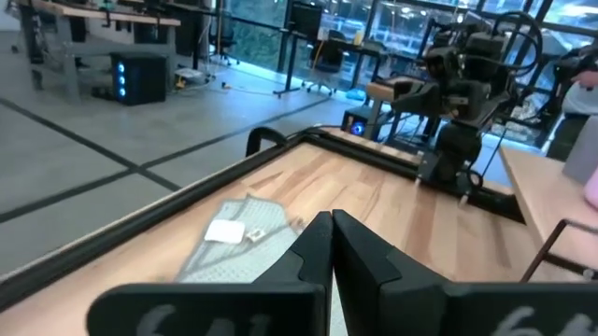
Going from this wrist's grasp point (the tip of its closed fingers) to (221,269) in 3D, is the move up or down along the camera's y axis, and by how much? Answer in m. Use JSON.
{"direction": "down", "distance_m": 0.094}

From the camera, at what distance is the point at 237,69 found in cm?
581.2

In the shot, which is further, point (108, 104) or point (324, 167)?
point (108, 104)

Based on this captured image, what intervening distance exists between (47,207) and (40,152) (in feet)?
2.408

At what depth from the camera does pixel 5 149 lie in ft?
6.785

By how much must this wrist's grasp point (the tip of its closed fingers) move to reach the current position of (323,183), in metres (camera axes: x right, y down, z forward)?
(0.036, 0.006, 0.528)

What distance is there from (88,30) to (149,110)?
3.361 ft

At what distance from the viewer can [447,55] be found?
0.515 m

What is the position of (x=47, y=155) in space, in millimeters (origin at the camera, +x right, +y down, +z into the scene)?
(-1788, -112, 2102)

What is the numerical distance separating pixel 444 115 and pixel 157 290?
22.94 inches

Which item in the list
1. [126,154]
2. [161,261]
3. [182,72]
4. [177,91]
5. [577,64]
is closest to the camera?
[161,261]

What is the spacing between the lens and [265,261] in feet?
1.221

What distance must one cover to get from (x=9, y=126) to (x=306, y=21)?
3.751m

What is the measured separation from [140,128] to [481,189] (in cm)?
290.1

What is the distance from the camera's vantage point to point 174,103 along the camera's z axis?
3692 mm

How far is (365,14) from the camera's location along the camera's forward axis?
14.655ft

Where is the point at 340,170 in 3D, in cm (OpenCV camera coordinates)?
(9.1, -0.2, 71.2)

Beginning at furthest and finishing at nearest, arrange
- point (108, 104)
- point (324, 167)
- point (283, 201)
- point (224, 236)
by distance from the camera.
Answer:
1. point (108, 104)
2. point (324, 167)
3. point (283, 201)
4. point (224, 236)

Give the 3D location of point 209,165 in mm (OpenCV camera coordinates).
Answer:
(-752, -47, 2475)

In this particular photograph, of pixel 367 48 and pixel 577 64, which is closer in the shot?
pixel 577 64

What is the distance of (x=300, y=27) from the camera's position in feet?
15.169

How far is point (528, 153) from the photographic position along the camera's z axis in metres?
0.600

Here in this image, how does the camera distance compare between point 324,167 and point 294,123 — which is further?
point 294,123

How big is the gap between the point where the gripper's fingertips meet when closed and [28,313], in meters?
0.341

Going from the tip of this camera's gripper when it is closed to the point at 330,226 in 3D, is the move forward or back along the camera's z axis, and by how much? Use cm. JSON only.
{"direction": "back", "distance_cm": 2.0}

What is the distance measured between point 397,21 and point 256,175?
4.605m

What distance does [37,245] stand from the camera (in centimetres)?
140.3
